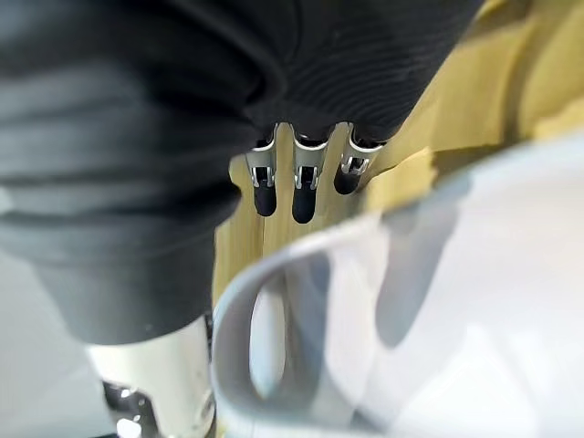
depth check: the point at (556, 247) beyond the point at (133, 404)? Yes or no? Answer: yes
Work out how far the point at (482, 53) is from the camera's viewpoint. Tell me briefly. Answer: The range from the camera to the point at (482, 53) is 10.0 centimeters.
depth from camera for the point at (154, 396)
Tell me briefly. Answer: Looking through the camera, the point at (154, 396) is about 5.9 centimeters away.
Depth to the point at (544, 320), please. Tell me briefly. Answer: The distance from the camera to the point at (544, 320) is 11.5 centimeters.
